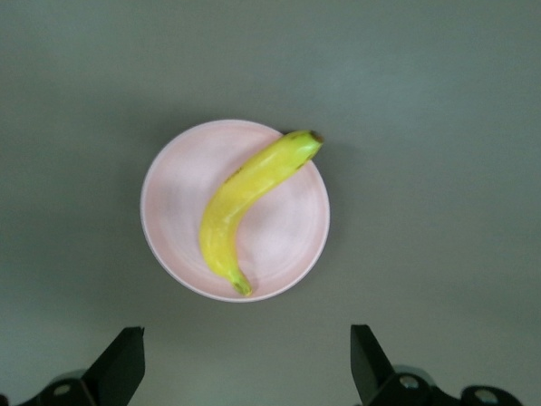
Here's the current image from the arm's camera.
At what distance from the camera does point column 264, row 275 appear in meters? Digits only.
0.386
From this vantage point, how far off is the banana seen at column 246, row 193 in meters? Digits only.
0.334
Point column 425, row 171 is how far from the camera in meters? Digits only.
0.354
